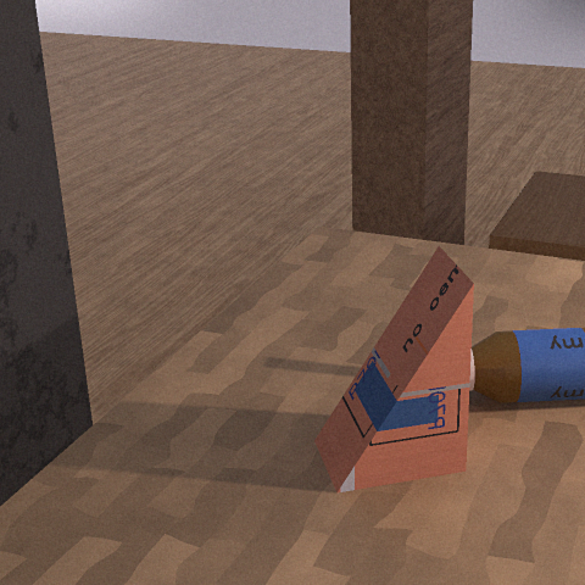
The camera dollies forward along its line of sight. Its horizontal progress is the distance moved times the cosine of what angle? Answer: ~25°
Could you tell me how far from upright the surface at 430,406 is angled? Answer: ~0°
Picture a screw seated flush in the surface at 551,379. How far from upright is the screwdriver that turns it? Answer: ~85°
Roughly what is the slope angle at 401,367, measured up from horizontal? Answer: ~57°
